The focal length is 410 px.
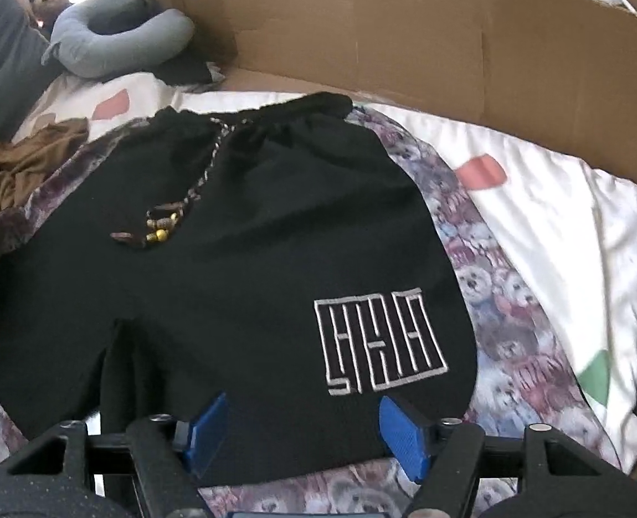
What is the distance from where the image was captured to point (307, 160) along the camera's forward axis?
42.4 centimetres

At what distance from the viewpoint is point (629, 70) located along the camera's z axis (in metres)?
0.29

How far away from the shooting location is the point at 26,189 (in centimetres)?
50.1

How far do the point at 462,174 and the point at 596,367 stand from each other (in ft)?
0.80

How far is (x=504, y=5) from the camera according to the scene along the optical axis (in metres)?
0.35

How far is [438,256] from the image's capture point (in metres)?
0.33

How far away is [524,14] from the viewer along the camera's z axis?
1.104ft

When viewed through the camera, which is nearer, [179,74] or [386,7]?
[386,7]

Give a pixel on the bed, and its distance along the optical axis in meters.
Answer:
[554, 215], 0.351 meters

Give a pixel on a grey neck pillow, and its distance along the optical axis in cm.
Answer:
(116, 40), 60.2 cm

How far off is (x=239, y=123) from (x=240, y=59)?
366mm

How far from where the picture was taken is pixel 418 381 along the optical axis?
0.26 metres

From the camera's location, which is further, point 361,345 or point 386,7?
point 386,7

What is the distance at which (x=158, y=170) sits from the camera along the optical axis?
0.45 meters

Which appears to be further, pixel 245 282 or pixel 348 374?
pixel 245 282

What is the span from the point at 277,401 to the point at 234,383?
0.04 metres

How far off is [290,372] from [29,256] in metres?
0.37

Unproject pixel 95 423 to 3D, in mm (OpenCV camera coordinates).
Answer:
(-172, 122, 264)

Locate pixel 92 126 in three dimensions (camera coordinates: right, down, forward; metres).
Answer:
(-0.362, -0.224, 0.574)

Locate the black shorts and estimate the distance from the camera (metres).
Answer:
(227, 281), 0.338 metres
